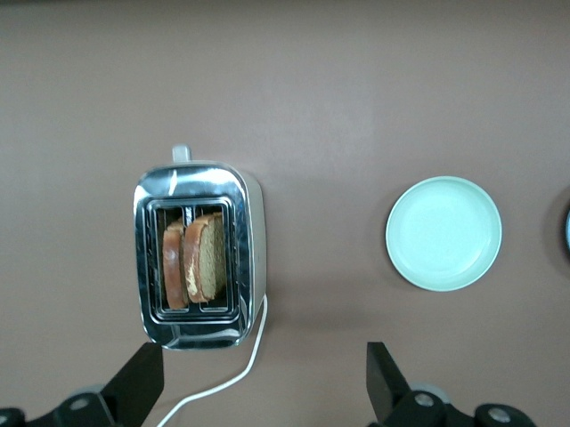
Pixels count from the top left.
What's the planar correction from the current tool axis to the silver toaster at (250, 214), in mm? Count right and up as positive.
(-39, 40)
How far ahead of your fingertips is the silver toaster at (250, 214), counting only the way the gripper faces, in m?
0.298
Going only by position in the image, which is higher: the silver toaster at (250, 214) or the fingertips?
the silver toaster at (250, 214)
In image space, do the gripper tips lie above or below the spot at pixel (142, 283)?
below
